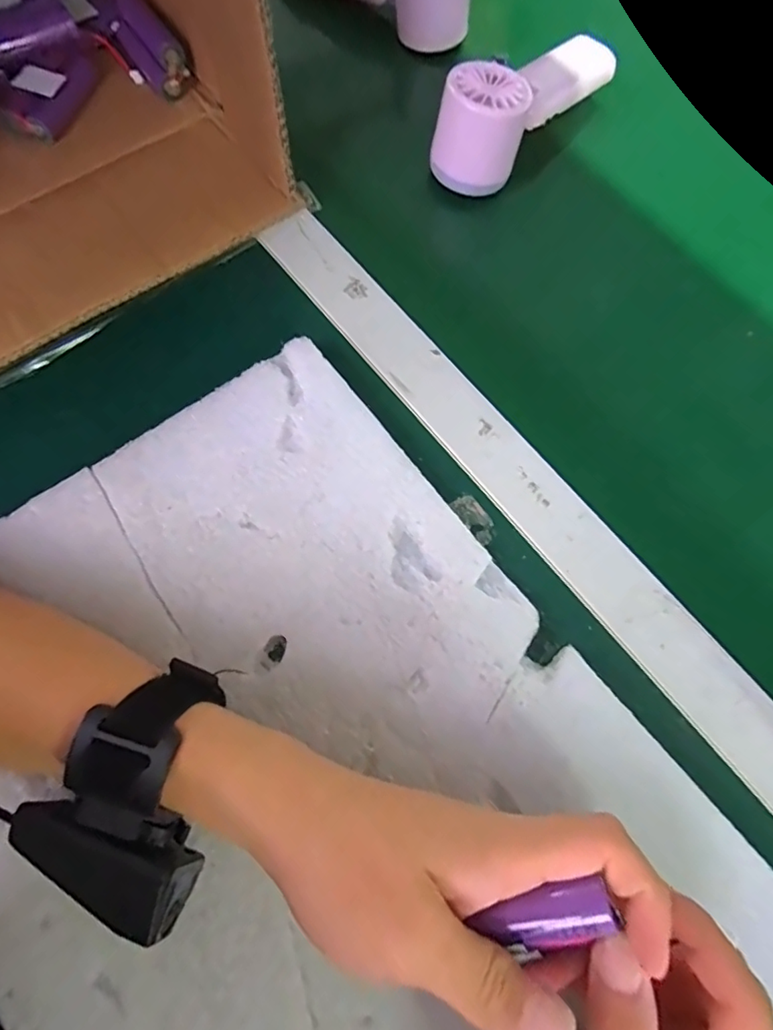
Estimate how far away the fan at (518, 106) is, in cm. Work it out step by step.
Edges: (438, 182), (588, 35)
Real size ≈ 14.6 cm
Apparent size = √((588 - 438)² + (182 - 35)²) = 210 px
Focal length ≈ 530 px
Distance from the camera = focal length × real size / apparent size = 530 × 14.6 / 210 = 36.8 cm
